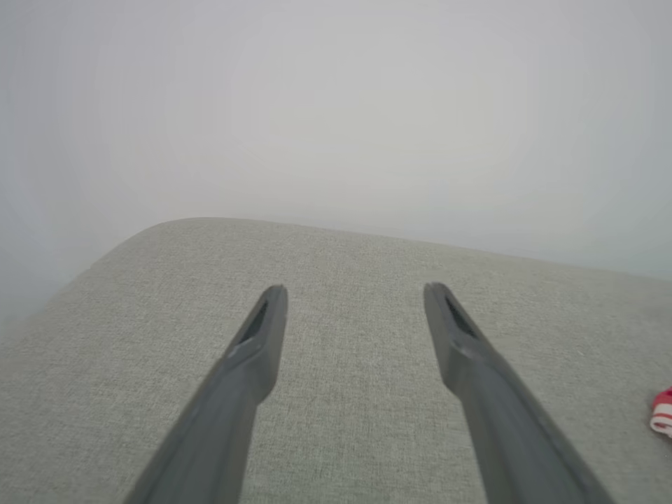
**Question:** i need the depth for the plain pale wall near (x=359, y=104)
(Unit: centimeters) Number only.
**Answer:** 48.5

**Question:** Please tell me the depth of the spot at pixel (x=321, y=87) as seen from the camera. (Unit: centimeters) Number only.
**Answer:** 47.9

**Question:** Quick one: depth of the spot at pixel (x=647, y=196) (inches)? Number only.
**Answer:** 19.8

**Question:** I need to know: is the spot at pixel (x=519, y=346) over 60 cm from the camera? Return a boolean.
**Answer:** false

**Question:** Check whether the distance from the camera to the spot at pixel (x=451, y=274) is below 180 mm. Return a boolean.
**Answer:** false

